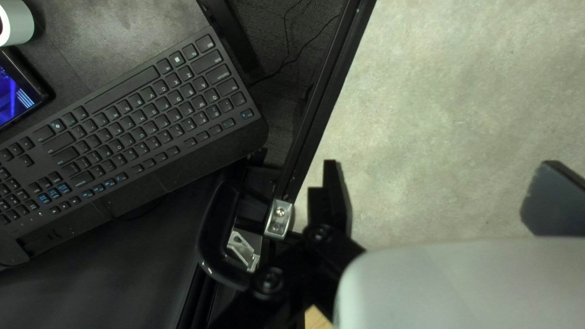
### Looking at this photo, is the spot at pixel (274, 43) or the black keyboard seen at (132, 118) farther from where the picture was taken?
the spot at pixel (274, 43)

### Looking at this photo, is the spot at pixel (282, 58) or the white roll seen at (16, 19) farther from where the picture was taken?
the spot at pixel (282, 58)

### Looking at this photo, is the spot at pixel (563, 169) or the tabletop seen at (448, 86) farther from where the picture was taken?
the tabletop seen at (448, 86)

